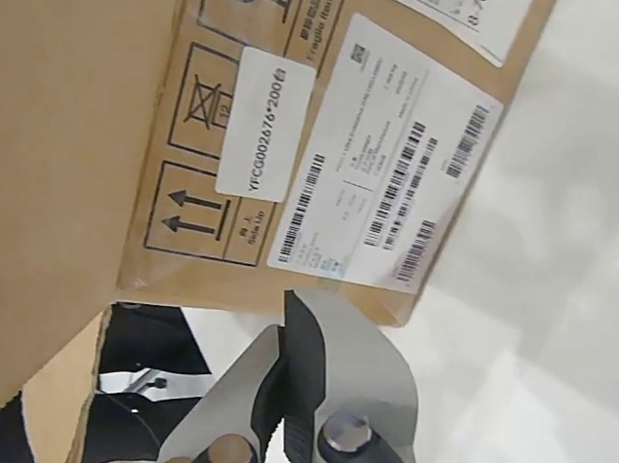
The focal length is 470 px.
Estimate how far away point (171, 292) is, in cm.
19.3
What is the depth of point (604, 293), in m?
0.181
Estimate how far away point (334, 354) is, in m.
0.094
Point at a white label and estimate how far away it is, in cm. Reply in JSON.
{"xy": [400, 131], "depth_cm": 19.9}
